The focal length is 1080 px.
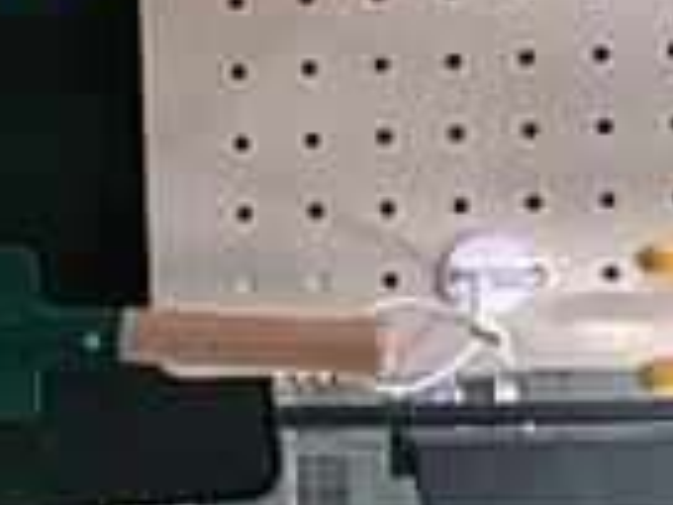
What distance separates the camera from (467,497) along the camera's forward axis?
89.65 inches

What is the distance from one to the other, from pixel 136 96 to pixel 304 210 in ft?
0.289

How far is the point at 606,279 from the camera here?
1.431ft

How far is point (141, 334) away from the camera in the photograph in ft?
1.154

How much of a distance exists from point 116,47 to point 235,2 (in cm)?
5.7

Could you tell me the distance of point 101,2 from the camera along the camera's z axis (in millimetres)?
445

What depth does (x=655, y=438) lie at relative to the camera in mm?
2425

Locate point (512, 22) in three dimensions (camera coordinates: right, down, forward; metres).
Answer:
(0.069, -0.093, 0.428)

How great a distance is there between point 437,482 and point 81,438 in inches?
74.67

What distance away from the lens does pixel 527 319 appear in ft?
1.437

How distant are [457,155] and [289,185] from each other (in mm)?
68

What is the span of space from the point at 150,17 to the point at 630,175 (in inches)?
7.97

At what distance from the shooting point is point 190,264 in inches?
17.25

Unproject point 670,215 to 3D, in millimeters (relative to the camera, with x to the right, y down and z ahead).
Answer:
(130, -16, 434)

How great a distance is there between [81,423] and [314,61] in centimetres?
19.2

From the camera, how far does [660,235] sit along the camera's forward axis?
1.425 feet

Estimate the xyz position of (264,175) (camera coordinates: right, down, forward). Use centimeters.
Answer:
(-3.0, -3.2, 43.5)

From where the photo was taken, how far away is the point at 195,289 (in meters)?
0.439
